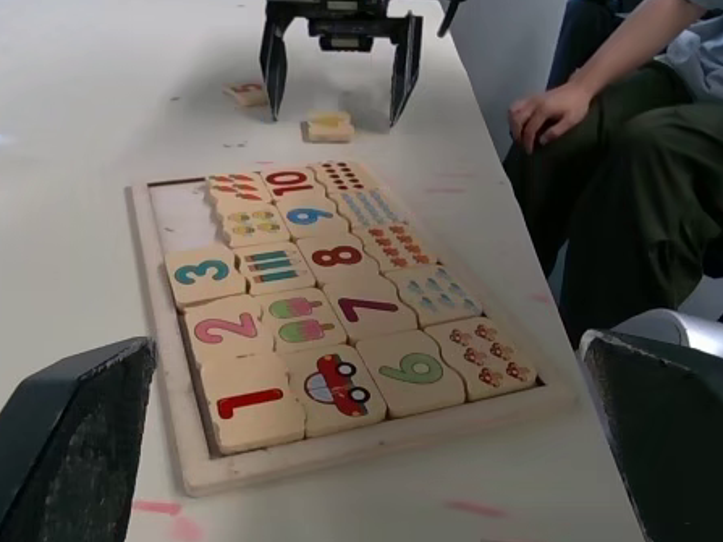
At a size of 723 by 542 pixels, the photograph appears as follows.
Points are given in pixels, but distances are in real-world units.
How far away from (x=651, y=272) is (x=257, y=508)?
0.90 meters

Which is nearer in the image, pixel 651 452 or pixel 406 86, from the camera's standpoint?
pixel 651 452

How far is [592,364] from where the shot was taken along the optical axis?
10.7cm

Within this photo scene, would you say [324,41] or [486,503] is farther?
[324,41]

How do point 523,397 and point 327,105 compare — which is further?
point 327,105

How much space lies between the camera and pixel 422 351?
0.747ft

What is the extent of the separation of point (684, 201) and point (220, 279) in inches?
33.87

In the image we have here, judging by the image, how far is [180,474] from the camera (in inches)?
7.00

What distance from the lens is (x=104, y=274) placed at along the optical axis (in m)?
0.26

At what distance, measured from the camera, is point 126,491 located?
0.279 ft

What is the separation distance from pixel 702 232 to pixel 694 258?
38mm

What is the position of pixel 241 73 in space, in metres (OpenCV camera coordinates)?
(-0.093, -0.152, 0.491)

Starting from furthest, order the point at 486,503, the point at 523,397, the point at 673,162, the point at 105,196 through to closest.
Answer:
the point at 673,162 → the point at 105,196 → the point at 523,397 → the point at 486,503

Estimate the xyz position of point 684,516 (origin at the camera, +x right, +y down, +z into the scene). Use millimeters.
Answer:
(39, 30, 79)

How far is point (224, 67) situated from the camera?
1.640 ft

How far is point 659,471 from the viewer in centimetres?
8.5

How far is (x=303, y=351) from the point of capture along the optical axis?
221 millimetres

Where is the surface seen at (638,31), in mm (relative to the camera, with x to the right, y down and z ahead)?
(412, -358, 995)

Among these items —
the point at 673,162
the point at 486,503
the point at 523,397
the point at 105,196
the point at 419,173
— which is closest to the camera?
the point at 486,503

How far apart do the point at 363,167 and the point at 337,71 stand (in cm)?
17.4

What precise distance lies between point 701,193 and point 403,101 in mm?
689

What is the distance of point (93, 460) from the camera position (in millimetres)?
72

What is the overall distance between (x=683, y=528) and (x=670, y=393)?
16mm
